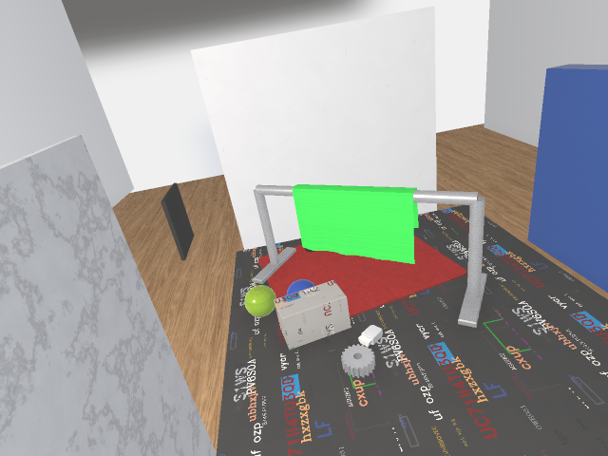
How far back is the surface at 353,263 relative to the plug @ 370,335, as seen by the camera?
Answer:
Roughly 0.245 metres farther from the camera.
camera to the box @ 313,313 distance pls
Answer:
Approximately 0.653 metres.
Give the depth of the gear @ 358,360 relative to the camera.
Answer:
I'd estimate 0.598 metres.
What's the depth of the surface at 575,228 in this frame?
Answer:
Estimated at 2.026 metres.
